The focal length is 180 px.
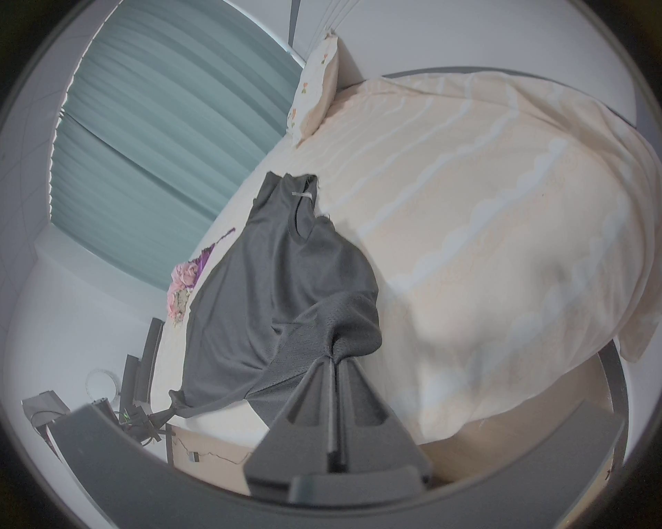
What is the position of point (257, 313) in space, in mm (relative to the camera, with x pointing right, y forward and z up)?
(-101, 232, -67)

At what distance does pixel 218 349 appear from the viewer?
0.26 meters

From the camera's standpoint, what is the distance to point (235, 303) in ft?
0.96

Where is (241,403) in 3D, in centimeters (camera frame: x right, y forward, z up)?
(-11.5, 18.2, -18.1)

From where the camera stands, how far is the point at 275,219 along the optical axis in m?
0.34

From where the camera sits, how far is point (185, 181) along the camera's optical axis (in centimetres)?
129.2

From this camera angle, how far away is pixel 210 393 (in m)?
0.22

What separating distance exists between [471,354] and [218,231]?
1099mm

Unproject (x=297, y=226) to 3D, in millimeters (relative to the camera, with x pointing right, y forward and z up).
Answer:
(-50, 262, 57)

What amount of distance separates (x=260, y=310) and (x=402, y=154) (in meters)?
0.28

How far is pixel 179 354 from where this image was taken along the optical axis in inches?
18.91

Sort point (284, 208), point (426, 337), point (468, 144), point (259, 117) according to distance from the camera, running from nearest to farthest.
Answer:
point (426, 337)
point (468, 144)
point (284, 208)
point (259, 117)

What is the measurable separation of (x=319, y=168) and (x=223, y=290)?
336 mm

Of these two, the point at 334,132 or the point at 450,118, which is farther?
the point at 334,132

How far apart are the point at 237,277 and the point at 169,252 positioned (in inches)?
86.87

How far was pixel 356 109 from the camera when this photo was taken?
1.358ft

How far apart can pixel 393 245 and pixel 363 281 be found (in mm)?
43

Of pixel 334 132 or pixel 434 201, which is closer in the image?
pixel 434 201

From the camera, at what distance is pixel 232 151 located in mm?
1270

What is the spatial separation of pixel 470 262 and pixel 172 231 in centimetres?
236.5

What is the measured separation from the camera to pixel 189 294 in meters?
0.72

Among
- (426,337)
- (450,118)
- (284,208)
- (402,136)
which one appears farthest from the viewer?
(284,208)

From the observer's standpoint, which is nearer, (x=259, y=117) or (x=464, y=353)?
(x=464, y=353)
